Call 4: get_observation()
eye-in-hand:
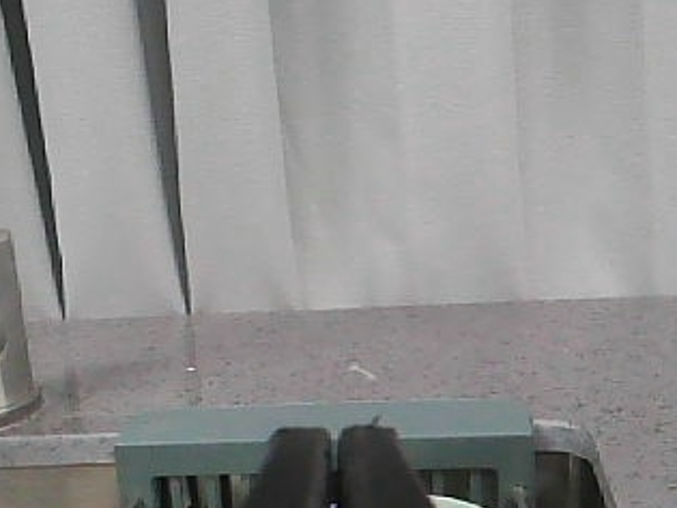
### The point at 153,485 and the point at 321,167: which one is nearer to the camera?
The point at 153,485

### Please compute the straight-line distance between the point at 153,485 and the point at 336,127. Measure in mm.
Around 274 millimetres

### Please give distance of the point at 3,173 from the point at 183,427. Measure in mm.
Around 264 millimetres

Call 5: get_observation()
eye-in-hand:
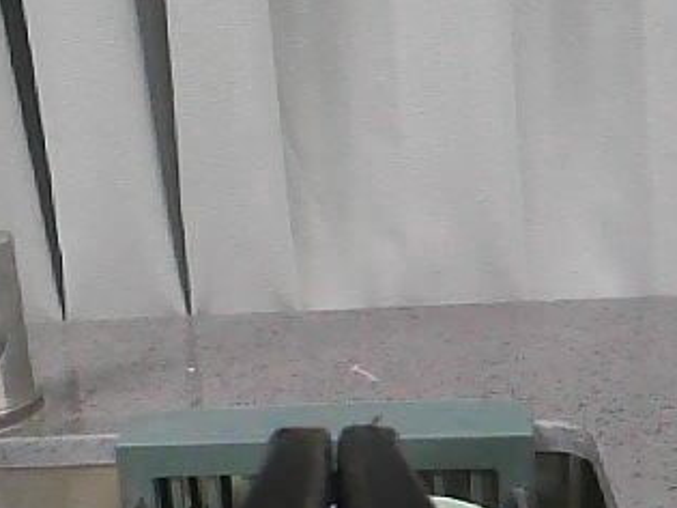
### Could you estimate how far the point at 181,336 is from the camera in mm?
Around 662 millimetres

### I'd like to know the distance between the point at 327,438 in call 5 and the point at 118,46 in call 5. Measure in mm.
Around 569 millimetres

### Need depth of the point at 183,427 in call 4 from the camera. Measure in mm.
Around 508 millimetres

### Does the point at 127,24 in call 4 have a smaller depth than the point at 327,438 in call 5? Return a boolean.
False

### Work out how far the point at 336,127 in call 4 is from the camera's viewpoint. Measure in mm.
Around 676 millimetres

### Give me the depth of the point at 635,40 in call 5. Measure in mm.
Around 655 millimetres

